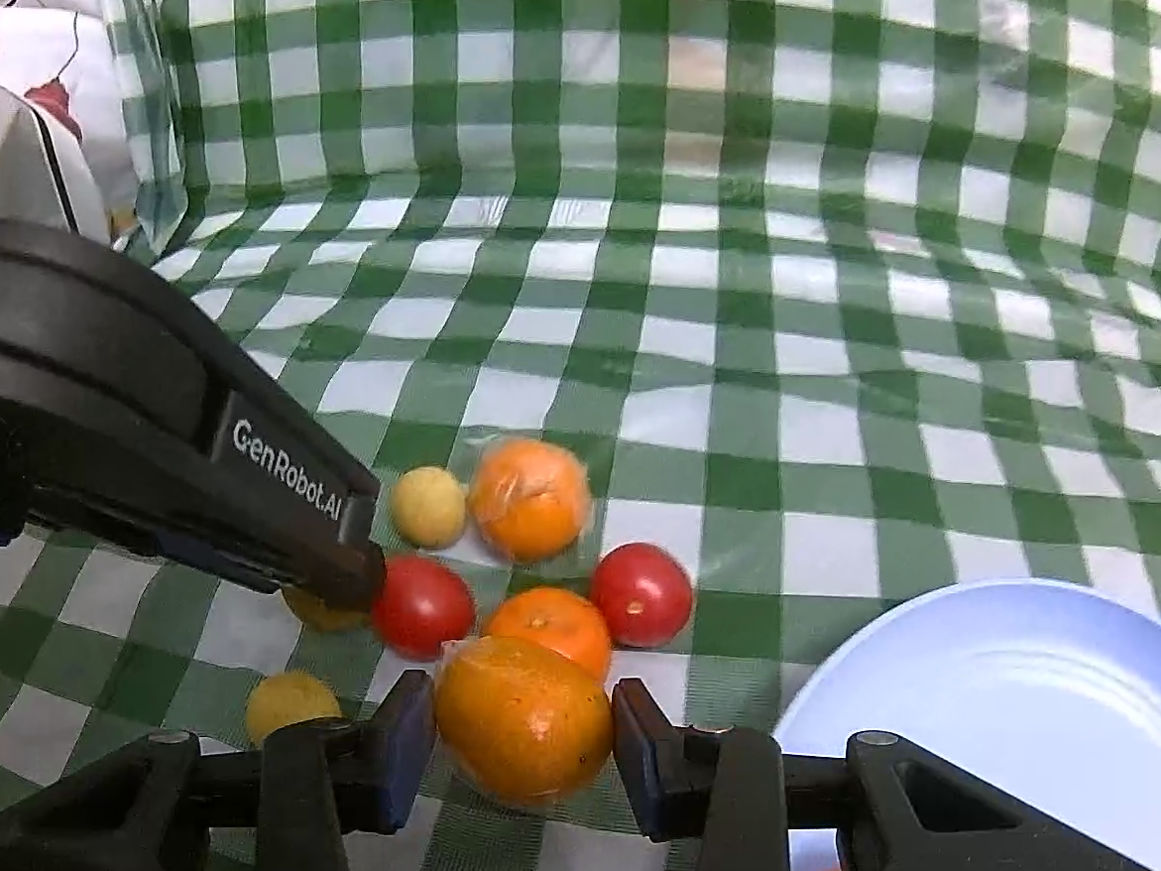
Would a student be correct in claiming the camera is closer to the red tomato seen at 642,594 than to the orange seen at 527,723? no
After a quarter turn to the left, which edge would the checked cloth seen at 885,208 be closer to, the bottom or top? top
